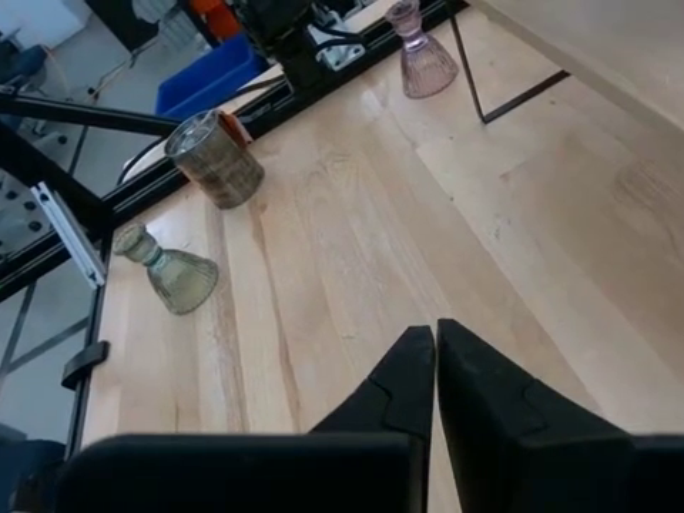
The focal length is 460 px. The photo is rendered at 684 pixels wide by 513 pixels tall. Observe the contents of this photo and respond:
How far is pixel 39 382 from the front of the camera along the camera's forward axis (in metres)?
2.209

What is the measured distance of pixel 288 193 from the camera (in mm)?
550

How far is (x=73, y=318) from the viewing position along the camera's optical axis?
7.922 ft

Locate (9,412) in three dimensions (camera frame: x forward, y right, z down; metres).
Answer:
(2.179, -1.471, 0.695)

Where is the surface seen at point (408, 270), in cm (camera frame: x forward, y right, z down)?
(39.2, 5.7, 1.2)

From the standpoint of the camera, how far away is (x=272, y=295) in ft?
1.498

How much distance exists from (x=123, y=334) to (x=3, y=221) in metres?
3.797

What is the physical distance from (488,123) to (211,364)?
35.6 cm

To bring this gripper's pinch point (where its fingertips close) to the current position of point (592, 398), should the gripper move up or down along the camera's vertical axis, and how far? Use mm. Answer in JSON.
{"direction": "down", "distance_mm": 66}

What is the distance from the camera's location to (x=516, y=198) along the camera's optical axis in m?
0.379

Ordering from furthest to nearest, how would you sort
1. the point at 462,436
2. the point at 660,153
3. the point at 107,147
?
the point at 107,147 > the point at 660,153 > the point at 462,436

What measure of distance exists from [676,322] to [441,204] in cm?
21.3

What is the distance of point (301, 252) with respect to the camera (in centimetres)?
47.4

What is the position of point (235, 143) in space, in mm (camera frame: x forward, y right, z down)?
(563, -124, -134)

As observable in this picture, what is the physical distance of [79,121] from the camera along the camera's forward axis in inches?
23.56

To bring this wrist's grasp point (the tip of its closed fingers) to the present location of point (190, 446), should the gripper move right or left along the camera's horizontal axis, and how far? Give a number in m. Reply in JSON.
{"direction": "left", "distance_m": 0.033}

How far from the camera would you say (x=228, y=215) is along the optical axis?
0.582 metres

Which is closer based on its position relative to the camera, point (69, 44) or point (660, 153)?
point (660, 153)

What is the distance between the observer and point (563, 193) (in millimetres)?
358

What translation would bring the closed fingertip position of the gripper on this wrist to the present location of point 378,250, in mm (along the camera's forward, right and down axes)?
(316, 13, -25)

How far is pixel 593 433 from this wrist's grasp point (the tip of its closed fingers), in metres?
0.055

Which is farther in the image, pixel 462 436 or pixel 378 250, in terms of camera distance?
pixel 378 250

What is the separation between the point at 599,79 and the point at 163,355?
449mm

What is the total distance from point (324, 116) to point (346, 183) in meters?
0.157

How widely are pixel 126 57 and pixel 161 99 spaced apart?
8.194 feet

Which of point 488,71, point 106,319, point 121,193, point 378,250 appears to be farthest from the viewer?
point 121,193

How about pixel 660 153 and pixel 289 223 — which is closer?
pixel 660 153
